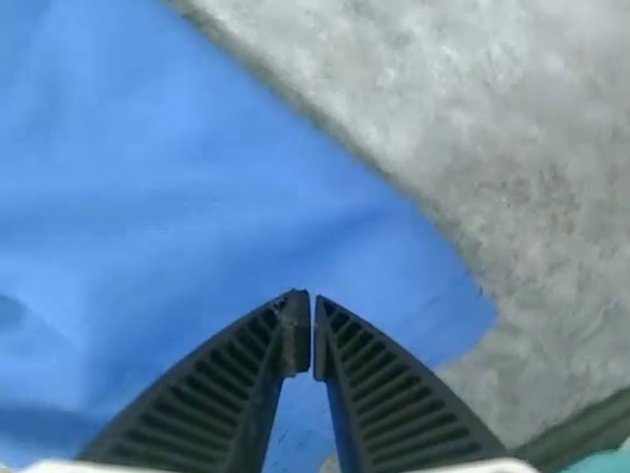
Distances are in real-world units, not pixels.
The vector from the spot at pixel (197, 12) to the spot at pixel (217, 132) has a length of 35 mm.
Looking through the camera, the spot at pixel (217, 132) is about 167 mm away.
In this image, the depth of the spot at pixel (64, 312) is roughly 188 mm.
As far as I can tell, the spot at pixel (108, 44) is 158 mm from the camera.
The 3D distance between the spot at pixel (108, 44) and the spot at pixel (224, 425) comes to 119 mm.
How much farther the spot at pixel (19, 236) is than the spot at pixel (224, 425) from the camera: 89 mm.
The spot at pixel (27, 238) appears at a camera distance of 179 mm.
